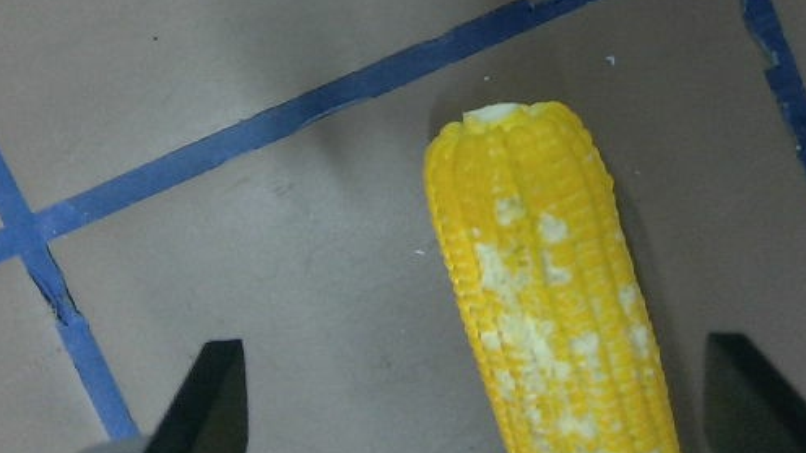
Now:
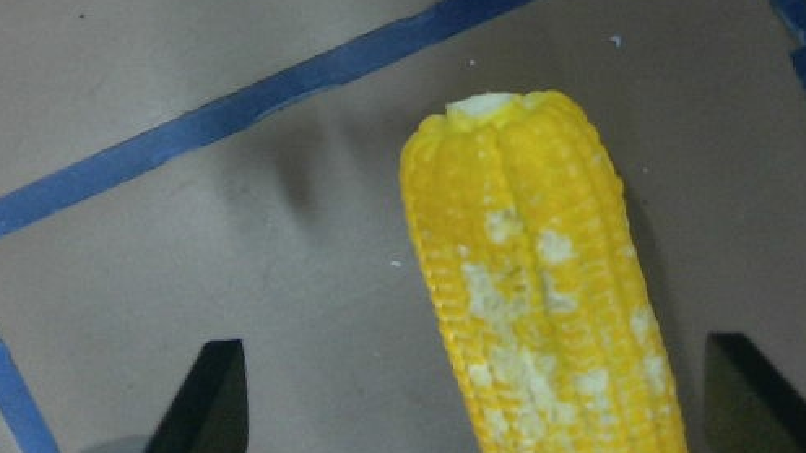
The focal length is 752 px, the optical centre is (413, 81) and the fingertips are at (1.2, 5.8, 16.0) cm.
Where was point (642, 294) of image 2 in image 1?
[629, 273]
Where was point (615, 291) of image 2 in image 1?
[604, 268]
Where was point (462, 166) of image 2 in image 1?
[475, 162]
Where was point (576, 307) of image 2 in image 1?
[570, 280]
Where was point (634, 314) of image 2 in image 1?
[621, 288]
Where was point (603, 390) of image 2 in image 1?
[594, 351]
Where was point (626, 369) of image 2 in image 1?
[614, 334]
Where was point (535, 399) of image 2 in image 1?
[537, 359]
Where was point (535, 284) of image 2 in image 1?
[536, 260]
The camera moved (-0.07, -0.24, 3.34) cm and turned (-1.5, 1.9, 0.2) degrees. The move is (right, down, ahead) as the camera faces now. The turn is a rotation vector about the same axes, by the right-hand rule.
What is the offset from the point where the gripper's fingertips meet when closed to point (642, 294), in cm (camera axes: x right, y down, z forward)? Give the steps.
In image 1: (629, 273)
Lens distortion: small
Corrected for the turn = (629, 273) rotated by (1.5, -1.9, -0.2) degrees = (602, 250)
Disparity in y = 250 - 294 = -44 px
Pixels from centre = 250 - 81 = 169 px
Depth = (focal length * move down - pixels from centre * move ahead) / disparity = (752 * (-0.24) - 169 * 3.34) / (-44) = (-180.48 - 564.46) / (-44) = -744.94 / (-44) = 16.9 cm
Right of the camera = (x - centre x) * depth / focal length = (642 - 413) * 16.9 / 752 = 5.1 cm
Down from the camera = (y - centre y) * depth / focal length = (294 - 81) * 16.9 / 752 = 4.8 cm
From the fingertips = (right, down, depth) - fingertips = (5.1, 4.8, 16.9) - (1.2, 5.8, 16.0) = (3.9, -1.0, 0.9) cm
Between the fingers? maybe
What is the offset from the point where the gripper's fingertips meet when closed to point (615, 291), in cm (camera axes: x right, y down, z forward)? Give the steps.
In image 1: (604, 268)
Lens distortion: small
Corrected for the turn = (604, 268) rotated by (1.5, -1.9, -0.2) degrees = (577, 245)
Disparity in y = 245 - 291 = -46 px
Pixels from centre = 245 - 81 = 164 px
Depth = (focal length * move down - pixels from centre * move ahead) / disparity = (752 * (-0.24) - 164 * 3.34) / (-46) = (-180.48 - 547.76) / (-46) = -728.24 / (-46) = 15.8 cm
Right of the camera = (x - centre x) * depth / focal length = (615 - 413) * 15.8 / 752 = 4.2 cm
Down from the camera = (y - centre y) * depth / focal length = (291 - 81) * 15.8 / 752 = 4.4 cm
From the fingertips = (right, down, depth) - fingertips = (4.2, 4.4, 15.8) - (1.2, 5.8, 16.0) = (3.0, -1.4, -0.2) cm
Between the fingers? maybe
